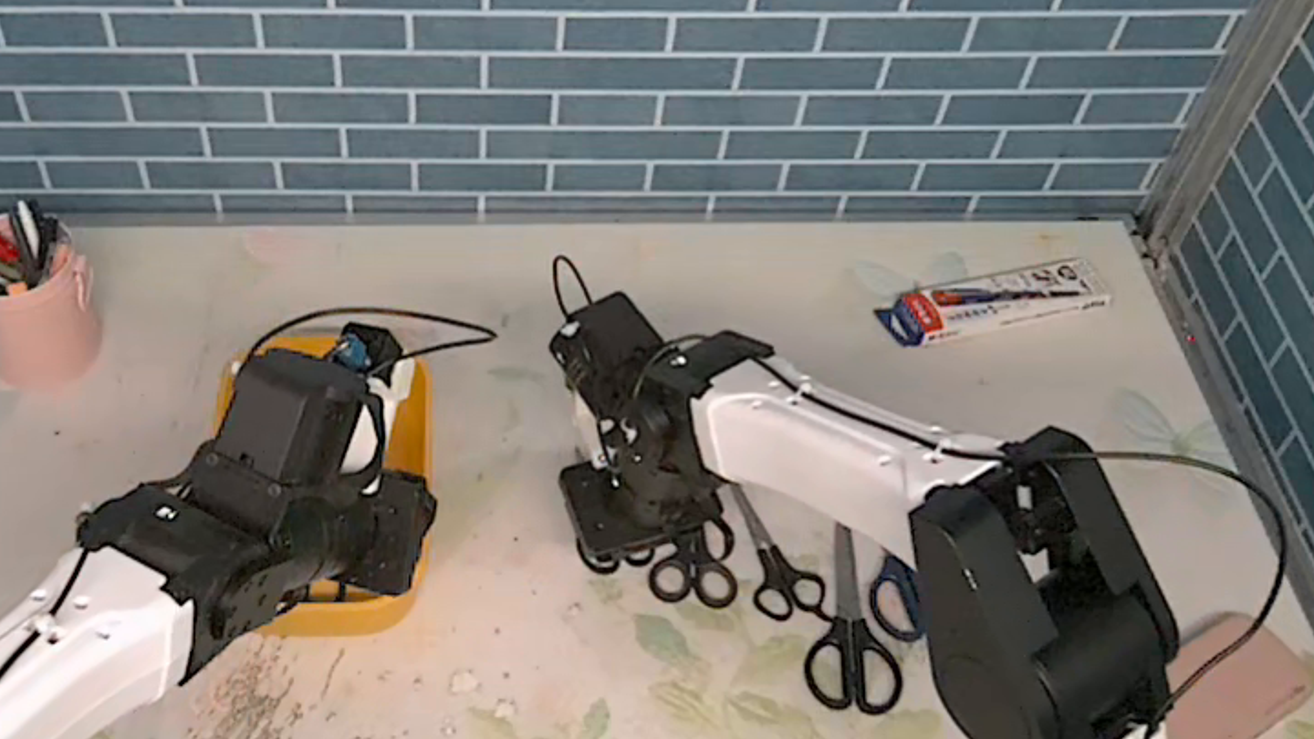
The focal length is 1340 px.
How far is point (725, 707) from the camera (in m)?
0.937
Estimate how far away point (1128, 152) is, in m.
1.225
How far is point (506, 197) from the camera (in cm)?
125.7
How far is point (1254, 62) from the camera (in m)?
1.121
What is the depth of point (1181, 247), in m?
1.269
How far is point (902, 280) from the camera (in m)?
1.200
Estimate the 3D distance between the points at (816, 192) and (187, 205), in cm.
59.1
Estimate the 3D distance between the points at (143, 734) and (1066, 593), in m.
0.609
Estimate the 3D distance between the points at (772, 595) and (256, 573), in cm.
50.0
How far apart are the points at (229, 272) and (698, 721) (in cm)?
56.5
